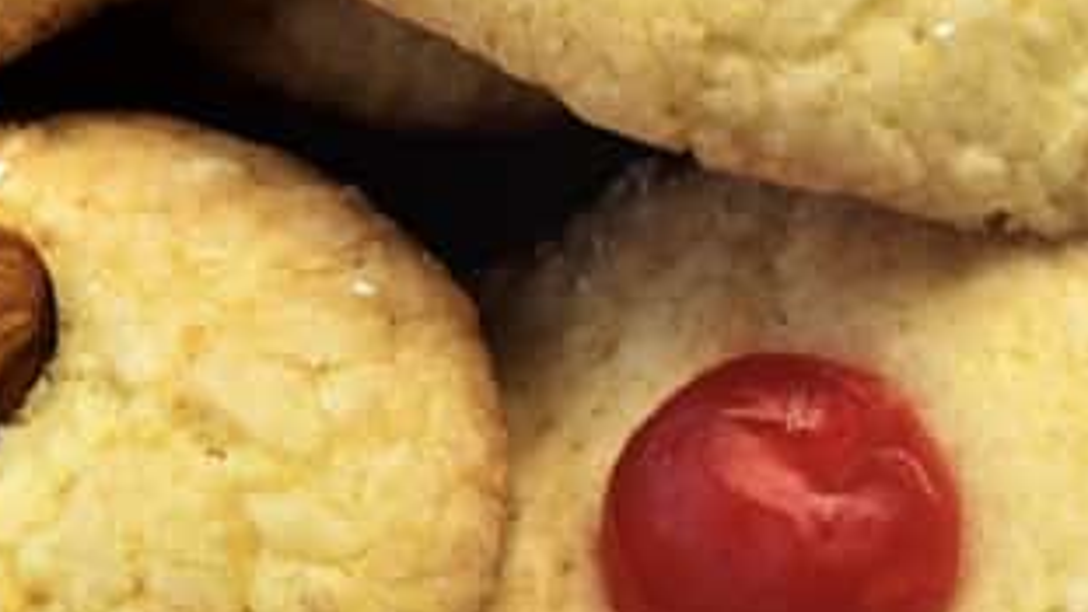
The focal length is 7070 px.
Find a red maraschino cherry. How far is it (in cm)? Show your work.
Position in the image: (785, 522)
Edges: (603, 533), (960, 512)
Size in the image = √((960 - 603)² + (533 - 512)²) = 358 px
Real size ≈ 2.0 cm
Depth = focal length × real size / size in the image = 7070 × 2.0 / 358 = 39.5 cm
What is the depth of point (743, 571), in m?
0.392
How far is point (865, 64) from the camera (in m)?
0.389
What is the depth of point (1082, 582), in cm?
39.1
